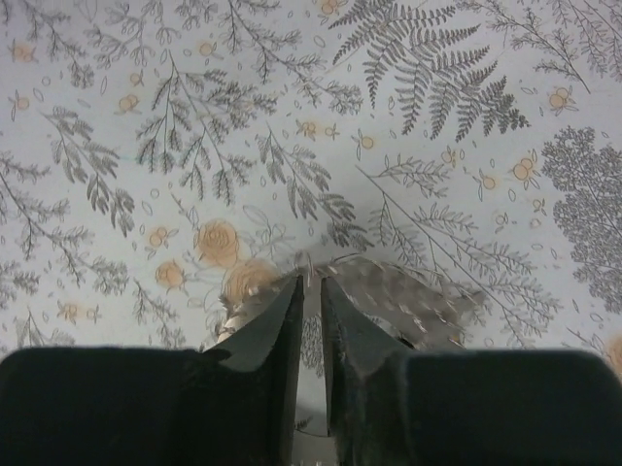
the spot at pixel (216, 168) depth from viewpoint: 26.1 centimeters
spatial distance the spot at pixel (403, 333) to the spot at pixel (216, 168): 16.7 centimeters
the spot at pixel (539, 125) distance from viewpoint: 26.5 centimeters
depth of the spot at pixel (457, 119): 26.5 centimeters
